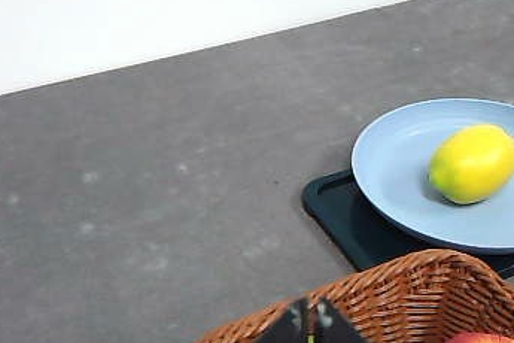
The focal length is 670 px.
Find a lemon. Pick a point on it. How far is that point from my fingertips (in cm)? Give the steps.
Where the fingertips would meet: pixel (310, 321), depth ~ 13.3 cm
Lemon: pixel (476, 160), depth ~ 51.1 cm
Ahead = object depth - fingertip depth = 51.1 - 13.3 = 37.8 cm
Right of the fingertips ~ 12.5 cm
Down from the fingertips ~ -4.5 cm
Straight-line distance = sqrt(ahead**2 + right**2 + down**2) = sqrt(37.8**2 + 12.5**2 + (-4.5)**2) = 40.1 cm
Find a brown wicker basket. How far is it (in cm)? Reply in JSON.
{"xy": [420, 299], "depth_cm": 42.2}
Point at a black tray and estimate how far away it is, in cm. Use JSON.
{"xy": [367, 239], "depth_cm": 52.3}
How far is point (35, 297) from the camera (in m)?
0.487
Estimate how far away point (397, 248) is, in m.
0.514
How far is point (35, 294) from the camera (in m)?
0.490
